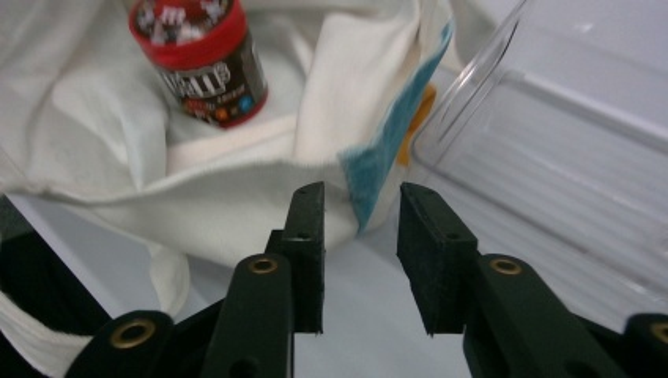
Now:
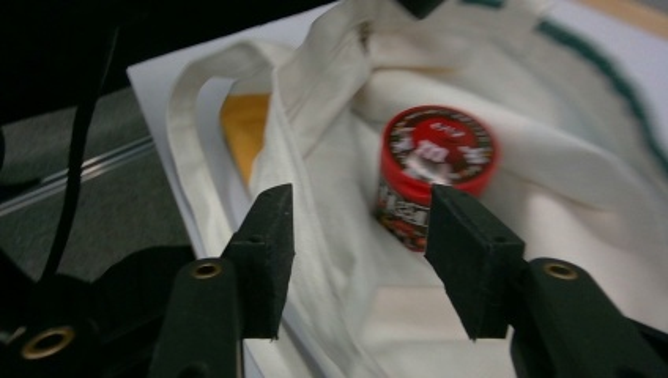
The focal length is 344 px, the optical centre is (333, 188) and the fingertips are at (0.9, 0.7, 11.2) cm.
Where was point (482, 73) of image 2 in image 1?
out of view
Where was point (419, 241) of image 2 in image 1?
[218, 115]
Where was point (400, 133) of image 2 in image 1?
[145, 6]
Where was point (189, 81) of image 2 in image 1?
out of view
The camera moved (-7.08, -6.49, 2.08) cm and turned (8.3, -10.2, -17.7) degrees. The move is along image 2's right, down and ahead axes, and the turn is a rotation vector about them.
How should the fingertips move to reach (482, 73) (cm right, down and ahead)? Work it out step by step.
In image 1: out of view, so can't triangulate
Estimated depth ≈ 27.3 cm
Right of the camera ≈ 12.0 cm
Down from the camera ≈ -9.3 cm
From the fingertips = (right, down, depth) − fingertips = (12.0, -9.3, 27.3) − (0.9, 0.7, 11.2) = (11.1, -10.0, 16.1) cm
Is that point where the fingertips would close? no
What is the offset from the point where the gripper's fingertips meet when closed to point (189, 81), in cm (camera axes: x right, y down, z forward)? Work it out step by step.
In image 1: out of view, so can't triangulate
Estimated depth ≈ 27.0 cm
Right of the camera = (x − centre x) × depth / focal length = (189 − 333) × 27.0 / 344 = -11.3 cm
Down from the camera = (y − centre y) × depth / focal length = (81 − 188) × 27.0 / 344 = -8.4 cm
From the fingertips = (right, down, depth) − fingertips = (-11.3, -8.4, 27.0) − (0.9, 0.7, 11.2) = (-12.2, -9.1, 15.8) cm
Is that point where the fingertips would close? no
